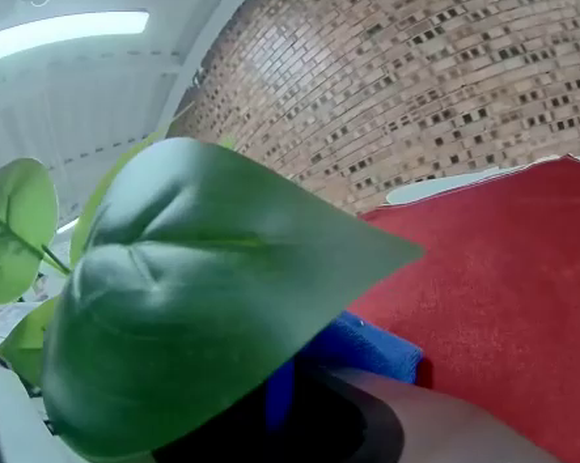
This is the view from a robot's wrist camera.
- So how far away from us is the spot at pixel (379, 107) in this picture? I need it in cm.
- 116 cm
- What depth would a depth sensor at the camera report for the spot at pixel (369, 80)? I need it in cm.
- 111 cm
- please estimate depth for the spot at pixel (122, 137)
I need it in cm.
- 257 cm
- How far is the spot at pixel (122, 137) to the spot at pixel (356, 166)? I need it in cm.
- 363 cm
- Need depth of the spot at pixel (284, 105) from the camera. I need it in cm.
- 150 cm
